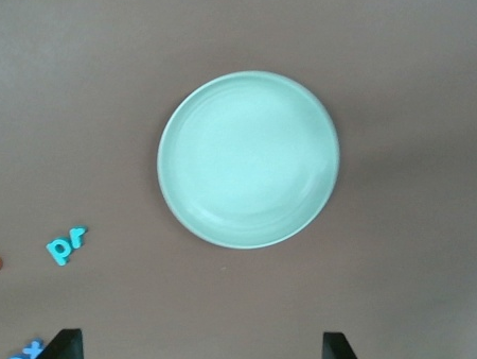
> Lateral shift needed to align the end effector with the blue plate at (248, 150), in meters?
0.031 m to the right
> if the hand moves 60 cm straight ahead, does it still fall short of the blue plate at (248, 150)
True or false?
false
